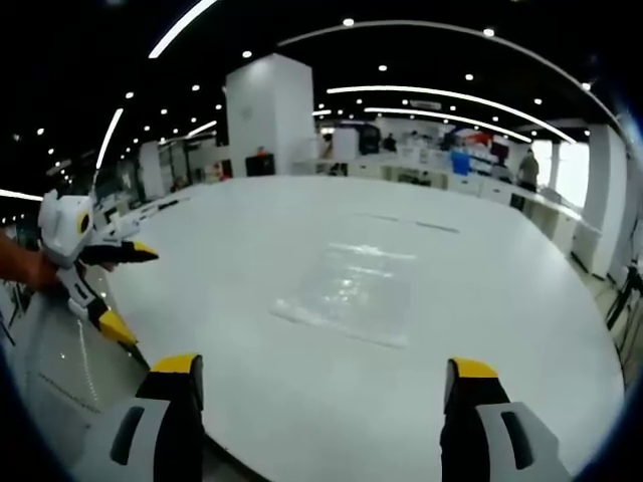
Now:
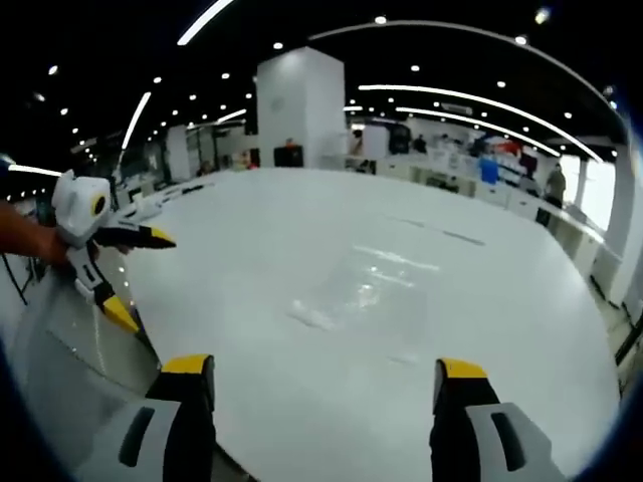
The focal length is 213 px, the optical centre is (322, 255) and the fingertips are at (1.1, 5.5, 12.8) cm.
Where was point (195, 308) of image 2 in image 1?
[181, 317]
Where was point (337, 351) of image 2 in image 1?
[324, 344]
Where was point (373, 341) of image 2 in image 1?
[359, 331]
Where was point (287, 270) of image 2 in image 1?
[267, 272]
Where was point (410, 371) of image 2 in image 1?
[399, 357]
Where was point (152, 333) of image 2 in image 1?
[141, 346]
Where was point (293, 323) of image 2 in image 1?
[277, 321]
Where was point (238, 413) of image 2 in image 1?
[230, 413]
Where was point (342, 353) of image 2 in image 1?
[329, 345]
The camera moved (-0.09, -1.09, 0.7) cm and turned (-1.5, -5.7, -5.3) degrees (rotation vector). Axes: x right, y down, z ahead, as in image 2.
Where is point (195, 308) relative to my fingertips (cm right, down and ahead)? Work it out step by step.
In image 1: (181, 317)
Lens distortion: too large to triangulate
Depth by eye ~ 25.3 cm
Right of the camera ~ -17.8 cm
Down from the camera ~ 7.5 cm
Offset = (right, down, depth) - fingertips = (-17.8, 7.5, 25.3) - (1.1, 5.5, 12.8) = (-18.9, 2.0, 12.5) cm
Between the fingers? no
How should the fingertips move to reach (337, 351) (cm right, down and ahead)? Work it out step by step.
In image 1: (324, 344)
Lens distortion: too large to triangulate
Depth by eye ~ 20.8 cm
Right of the camera ~ 1.5 cm
Down from the camera ~ 10.2 cm
Offset = (right, down, depth) - fingertips = (1.5, 10.2, 20.8) - (1.1, 5.5, 12.8) = (0.4, 4.7, 8.0) cm
Between the fingers? no
